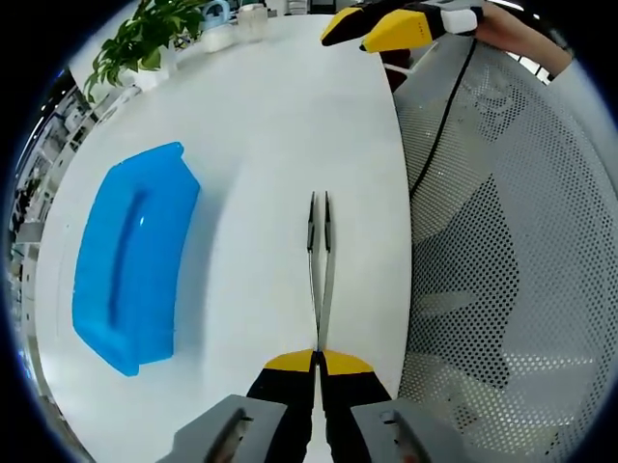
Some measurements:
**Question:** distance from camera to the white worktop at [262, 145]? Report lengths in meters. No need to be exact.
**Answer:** Around 0.17 meters.

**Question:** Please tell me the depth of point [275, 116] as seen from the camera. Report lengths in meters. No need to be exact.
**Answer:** Around 0.19 meters.

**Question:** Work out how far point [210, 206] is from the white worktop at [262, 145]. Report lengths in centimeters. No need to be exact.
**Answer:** Around 8 centimeters.

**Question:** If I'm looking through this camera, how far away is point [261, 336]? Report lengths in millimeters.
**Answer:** Around 126 millimeters.

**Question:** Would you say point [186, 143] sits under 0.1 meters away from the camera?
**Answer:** No.

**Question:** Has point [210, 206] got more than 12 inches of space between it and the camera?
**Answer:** No.

